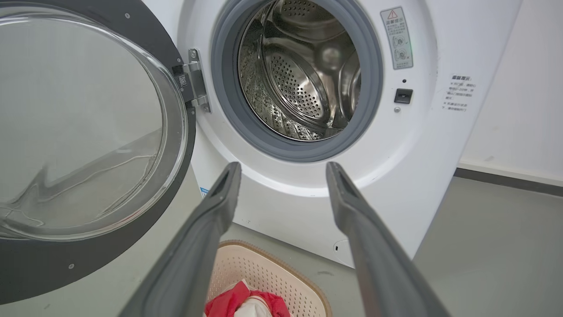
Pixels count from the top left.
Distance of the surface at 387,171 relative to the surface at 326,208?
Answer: 7 in
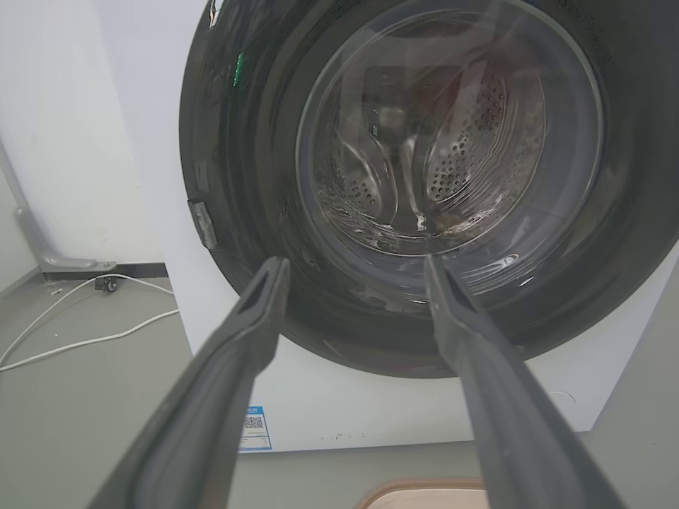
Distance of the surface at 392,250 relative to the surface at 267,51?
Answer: 10 in
